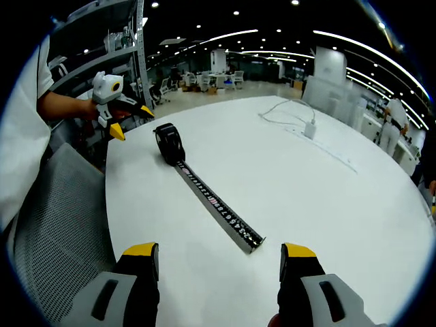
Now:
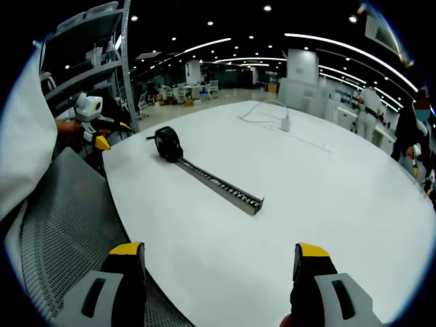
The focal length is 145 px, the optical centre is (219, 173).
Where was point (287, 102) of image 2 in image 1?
[312, 102]
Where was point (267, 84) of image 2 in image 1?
[293, 80]
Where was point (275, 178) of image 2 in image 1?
[285, 203]
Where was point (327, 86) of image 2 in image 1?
[353, 89]
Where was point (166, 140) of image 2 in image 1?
[165, 140]
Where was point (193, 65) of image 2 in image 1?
[218, 53]
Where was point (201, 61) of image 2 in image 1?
[227, 51]
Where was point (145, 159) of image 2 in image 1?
[144, 158]
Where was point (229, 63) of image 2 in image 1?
[256, 55]
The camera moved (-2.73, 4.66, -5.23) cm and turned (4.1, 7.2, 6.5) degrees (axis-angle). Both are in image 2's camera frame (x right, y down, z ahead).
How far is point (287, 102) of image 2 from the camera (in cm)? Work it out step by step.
Same point in image 1: (312, 102)
Lens distortion: too large to triangulate
Estimated depth ≈ 98.3 cm
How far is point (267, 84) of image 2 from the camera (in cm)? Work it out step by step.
Same point in image 1: (293, 80)
Lens distortion: too large to triangulate
Estimated depth ≈ 453.7 cm
